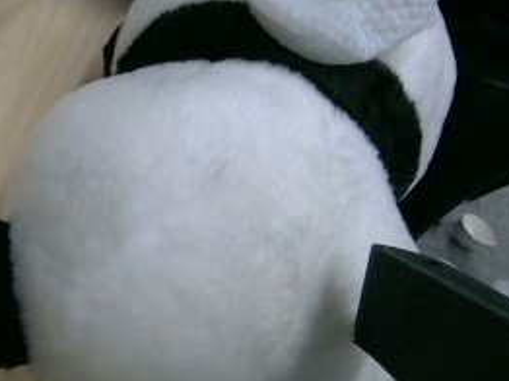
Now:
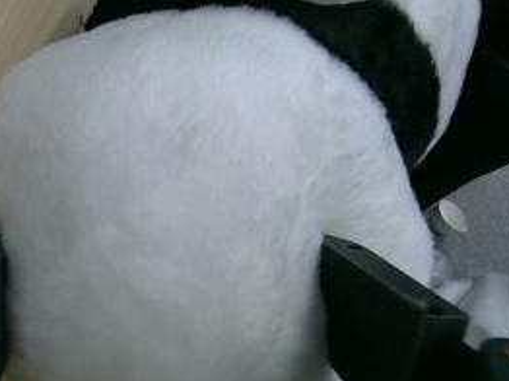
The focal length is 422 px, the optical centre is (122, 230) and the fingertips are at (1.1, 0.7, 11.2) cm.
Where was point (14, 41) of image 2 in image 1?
[30, 89]
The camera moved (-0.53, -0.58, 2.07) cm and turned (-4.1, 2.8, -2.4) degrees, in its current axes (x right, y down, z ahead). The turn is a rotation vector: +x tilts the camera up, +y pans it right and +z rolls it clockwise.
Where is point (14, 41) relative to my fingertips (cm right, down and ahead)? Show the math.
In image 1: (30, 89)
Lens distortion: small
Without the rotation = (30, 89) rotated by (4.1, -2.8, 2.4) degrees = (12, 48)
Shift in y = 48 - 41 = 7 px, too small to triangulate
Depth ≈ 21.3 cm
Right of the camera = (x - centre x) * depth / focal length = (14 - 122) * 21.3 / 422 = -5.5 cm
Down from the camera = (y - centre y) * depth / focal length = (41 - 230) * 21.3 / 422 = -9.5 cm
Offset = (right, down, depth) - fingertips = (-5.5, -9.5, 21.3) - (1.1, 0.7, 11.2) = (-6.6, -10.2, 10.1) cm
Between the fingers? no
